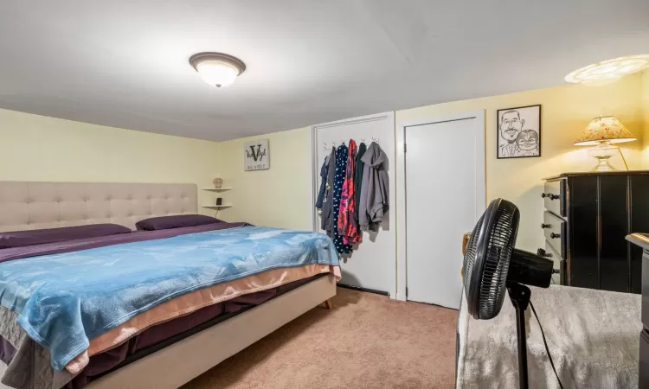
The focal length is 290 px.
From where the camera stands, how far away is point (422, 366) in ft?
6.02

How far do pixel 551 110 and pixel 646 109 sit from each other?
51 centimetres

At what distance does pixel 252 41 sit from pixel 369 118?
182 cm

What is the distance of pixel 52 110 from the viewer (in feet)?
8.56

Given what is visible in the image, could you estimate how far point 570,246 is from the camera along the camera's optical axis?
5.24 feet

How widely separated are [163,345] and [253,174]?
2.78m

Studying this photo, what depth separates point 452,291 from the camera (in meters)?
2.74

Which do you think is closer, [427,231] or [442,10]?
[442,10]

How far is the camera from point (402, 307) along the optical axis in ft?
9.18

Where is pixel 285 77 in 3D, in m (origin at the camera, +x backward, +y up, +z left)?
(-1.99, 0.81, 0.27)

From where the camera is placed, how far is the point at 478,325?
0.86m

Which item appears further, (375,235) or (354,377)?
(375,235)

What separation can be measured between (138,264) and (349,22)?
1.68m

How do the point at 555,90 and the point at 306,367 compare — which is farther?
the point at 555,90

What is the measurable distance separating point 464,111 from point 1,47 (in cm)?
314

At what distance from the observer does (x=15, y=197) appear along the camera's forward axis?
2.58 metres

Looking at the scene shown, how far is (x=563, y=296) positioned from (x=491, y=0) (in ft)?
4.01

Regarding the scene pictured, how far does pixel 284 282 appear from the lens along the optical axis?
214 centimetres

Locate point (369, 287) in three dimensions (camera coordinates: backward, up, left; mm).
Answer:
(-3240, -1045, -511)

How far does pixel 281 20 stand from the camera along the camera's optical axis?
4.40 feet

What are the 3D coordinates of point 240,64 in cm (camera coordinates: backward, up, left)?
(-175, 79, 51)

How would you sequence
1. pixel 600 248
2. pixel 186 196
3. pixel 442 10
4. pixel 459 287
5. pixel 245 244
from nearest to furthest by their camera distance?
pixel 442 10
pixel 600 248
pixel 245 244
pixel 459 287
pixel 186 196

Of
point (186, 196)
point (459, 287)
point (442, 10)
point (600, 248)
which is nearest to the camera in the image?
point (442, 10)
